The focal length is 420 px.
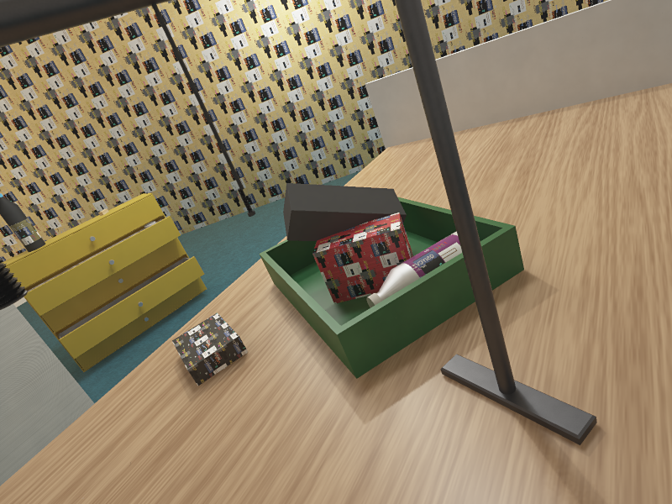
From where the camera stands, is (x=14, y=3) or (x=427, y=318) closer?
(x=14, y=3)

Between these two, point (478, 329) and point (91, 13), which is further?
point (478, 329)

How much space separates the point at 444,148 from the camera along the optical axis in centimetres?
32.4

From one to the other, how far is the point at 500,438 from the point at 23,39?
45.7cm

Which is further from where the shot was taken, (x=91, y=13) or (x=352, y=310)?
(x=352, y=310)

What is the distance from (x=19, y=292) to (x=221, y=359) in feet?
1.688

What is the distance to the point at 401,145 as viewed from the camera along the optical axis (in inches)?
61.54

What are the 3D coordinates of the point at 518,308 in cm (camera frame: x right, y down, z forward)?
(24.2, 7.5, 55.5)

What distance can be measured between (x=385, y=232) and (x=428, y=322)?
159 mm

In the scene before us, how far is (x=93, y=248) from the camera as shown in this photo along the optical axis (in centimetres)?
231.0

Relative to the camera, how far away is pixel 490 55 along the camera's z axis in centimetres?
128.2

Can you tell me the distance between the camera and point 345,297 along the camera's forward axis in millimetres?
719

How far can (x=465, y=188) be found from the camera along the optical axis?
341 millimetres

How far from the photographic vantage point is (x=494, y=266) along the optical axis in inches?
23.58

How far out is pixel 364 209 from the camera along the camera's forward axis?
714 mm

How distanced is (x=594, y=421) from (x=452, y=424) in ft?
0.424

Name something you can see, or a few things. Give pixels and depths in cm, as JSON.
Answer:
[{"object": "box", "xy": [362, 257], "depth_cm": 68.0}]

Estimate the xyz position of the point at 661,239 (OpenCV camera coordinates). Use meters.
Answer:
(0.446, -0.017, 0.574)
